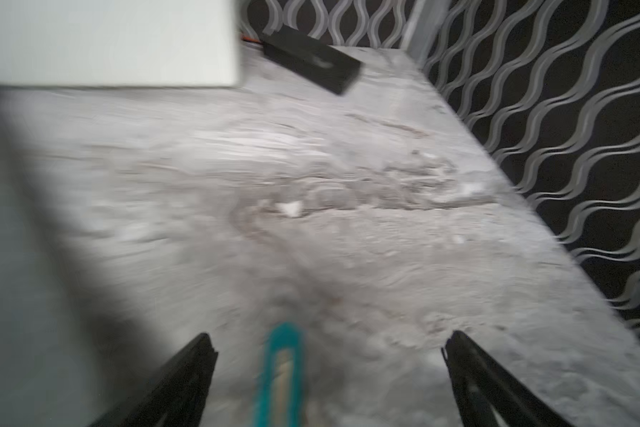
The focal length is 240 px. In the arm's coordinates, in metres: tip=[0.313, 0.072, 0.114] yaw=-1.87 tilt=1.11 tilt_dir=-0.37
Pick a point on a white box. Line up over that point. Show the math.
White box: pixel (111, 40)
Going straight down, the gripper lands at: (320, 374)
Offset right in the picture ≈ -0.222 m
Offset up in the picture ≈ 0.250 m
Picture right, in the arm's axes = (cos(yaw), sin(yaw)) = (cos(-1.87), sin(-1.87)) = (-0.295, -0.956)
Picture up, in the arm's axes = (-sin(yaw), cos(yaw)) = (0.956, -0.295)
Move = offset right · picture right + offset up · picture up = -0.222 · (-0.295, -0.956) + 0.250 · (0.956, -0.295) = (0.304, 0.138) m
New position = tip + move = (0.313, 0.072) + (0.304, 0.138) = (0.617, 0.210) m
Length of the move = √(0.304² + 0.138²) = 0.334 m
Lined up already (within 0.02 m)? 0.334 ≥ 0.02, so no
